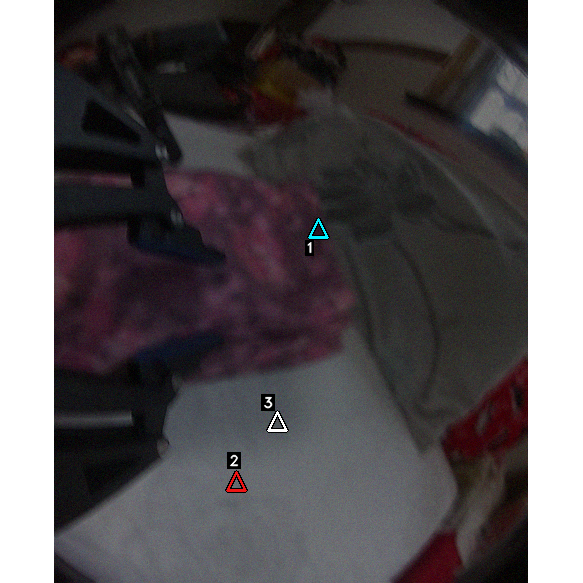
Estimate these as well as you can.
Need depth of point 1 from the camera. Point 1 has a depth from the camera of 23 centimetres.
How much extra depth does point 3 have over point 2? Measured from the camera, point 3 sits behind point 2 by 4 centimetres.
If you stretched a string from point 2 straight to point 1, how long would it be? A string stretched from point 2 to point 1 would measure 23 centimetres.
